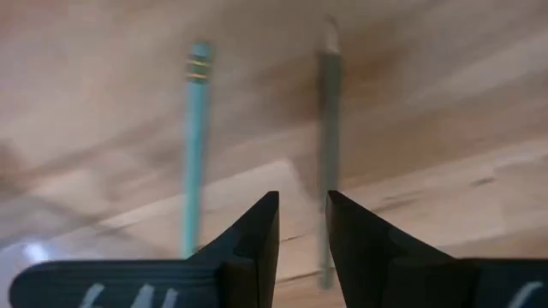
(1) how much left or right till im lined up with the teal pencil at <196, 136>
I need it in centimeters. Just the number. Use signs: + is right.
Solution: -6.2
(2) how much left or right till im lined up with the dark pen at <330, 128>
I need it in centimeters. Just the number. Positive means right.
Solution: 1.8
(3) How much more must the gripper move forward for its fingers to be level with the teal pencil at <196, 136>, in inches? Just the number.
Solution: 2.7
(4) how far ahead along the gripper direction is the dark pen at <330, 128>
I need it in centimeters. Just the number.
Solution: 5.5
